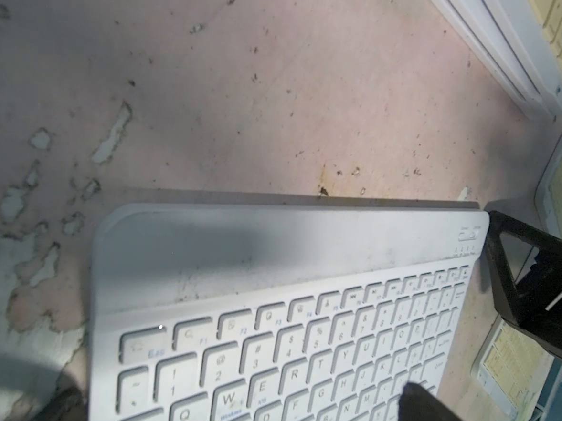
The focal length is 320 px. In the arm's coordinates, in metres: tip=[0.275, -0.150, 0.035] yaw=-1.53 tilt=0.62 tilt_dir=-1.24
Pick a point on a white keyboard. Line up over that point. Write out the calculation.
White keyboard: at (256, 381)
Going straight down, the gripper lands at: (212, 349)
Offset right in the picture ≈ 0.018 m
Offset up in the picture ≈ -0.022 m
Picture right, in the arm's axes = (cos(yaw), sin(yaw)) = (cos(-1.53), sin(-1.53)) = (0.041, -0.999)
Picture up, in the arm's axes = (-sin(yaw), cos(yaw)) = (0.999, 0.041)
Move = offset right · picture right + offset up · picture up = 0.018 · (0.041, -0.999) + (-0.022) · (0.999, 0.041) = (-0.021, -0.019) m
Target = tip + move = (0.275, -0.150) + (-0.021, -0.019) = (0.254, -0.169) m
Length of the move = √((-0.021)² + (-0.019)²) = 0.028 m
Lined up already (within 0.02 m)? 0.028 ≥ 0.02, so no
